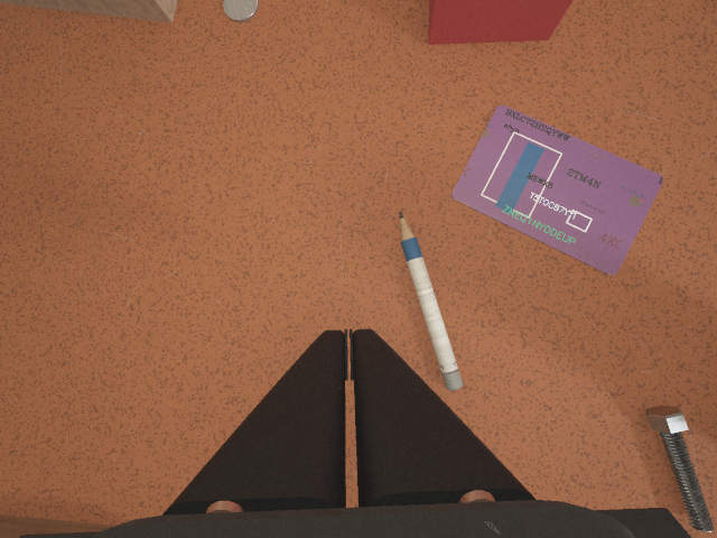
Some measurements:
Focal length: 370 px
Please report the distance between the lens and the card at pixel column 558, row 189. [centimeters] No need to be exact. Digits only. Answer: 18
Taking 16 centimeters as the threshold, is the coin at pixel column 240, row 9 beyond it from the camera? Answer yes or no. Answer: yes
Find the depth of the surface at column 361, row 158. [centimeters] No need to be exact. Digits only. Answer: 19
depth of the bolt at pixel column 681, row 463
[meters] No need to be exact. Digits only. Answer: 0.16
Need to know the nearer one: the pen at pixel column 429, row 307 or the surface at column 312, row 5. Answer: pen at pixel column 429, row 307
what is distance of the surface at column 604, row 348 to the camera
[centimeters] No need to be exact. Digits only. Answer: 17
